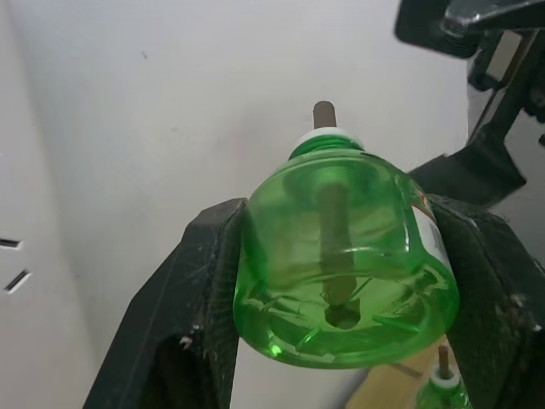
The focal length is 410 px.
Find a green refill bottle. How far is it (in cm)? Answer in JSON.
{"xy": [346, 285], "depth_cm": 7.5}
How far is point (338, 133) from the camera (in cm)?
10.7
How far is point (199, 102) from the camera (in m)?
0.240
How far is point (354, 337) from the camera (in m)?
0.082
